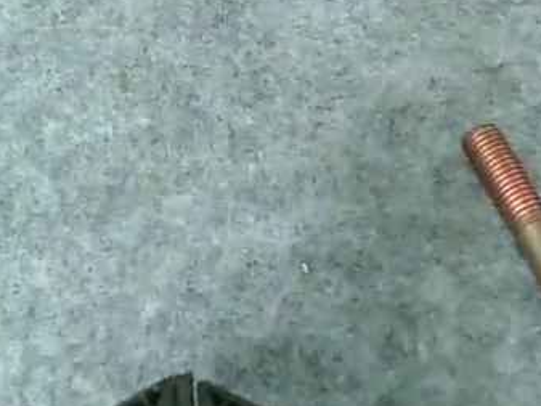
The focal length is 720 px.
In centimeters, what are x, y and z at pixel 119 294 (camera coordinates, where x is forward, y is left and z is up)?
(17.4, 3.7, -2.2)

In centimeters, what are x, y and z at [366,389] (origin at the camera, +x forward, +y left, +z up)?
(16.4, -2.2, -4.3)

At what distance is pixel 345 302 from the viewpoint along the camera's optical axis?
0.174 m

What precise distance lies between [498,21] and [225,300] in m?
0.110

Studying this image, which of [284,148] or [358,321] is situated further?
[284,148]

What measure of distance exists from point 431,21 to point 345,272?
7.9cm

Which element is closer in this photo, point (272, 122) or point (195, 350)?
point (195, 350)

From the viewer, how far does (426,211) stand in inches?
7.26

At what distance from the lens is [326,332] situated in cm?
17.0

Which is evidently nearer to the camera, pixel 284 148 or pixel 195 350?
pixel 195 350

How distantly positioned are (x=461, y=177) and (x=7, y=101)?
4.80 inches

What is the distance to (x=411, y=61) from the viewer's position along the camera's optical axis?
0.669 ft

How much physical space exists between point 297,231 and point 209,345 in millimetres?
36

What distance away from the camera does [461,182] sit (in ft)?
0.616

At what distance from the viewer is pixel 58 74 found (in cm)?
20.1

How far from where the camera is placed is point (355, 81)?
201 millimetres

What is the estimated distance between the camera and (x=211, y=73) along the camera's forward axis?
7.93 inches

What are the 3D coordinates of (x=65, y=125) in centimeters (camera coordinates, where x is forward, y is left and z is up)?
(19.4, 5.5, 2.0)

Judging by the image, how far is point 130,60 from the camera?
203 mm

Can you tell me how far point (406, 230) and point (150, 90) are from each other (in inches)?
3.07
